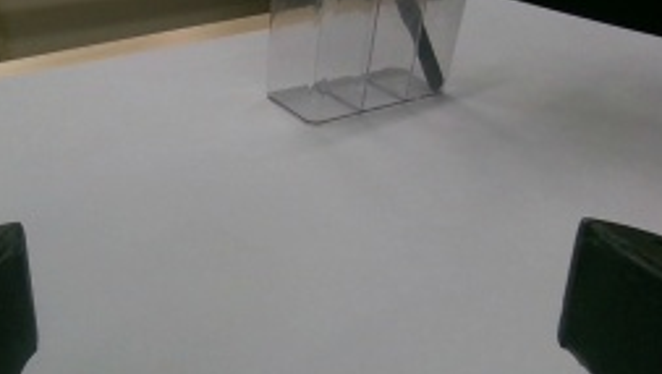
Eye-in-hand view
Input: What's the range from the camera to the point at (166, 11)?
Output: It's roughly 65 in from the lens.
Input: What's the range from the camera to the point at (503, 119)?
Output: It's roughly 16 in from the lens.
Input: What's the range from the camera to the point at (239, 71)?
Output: It's roughly 18 in from the lens.
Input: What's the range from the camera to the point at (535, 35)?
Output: It's roughly 23 in from the lens.
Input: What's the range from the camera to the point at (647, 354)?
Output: It's roughly 3 in from the lens.
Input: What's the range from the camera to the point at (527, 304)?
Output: It's roughly 10 in from the lens.
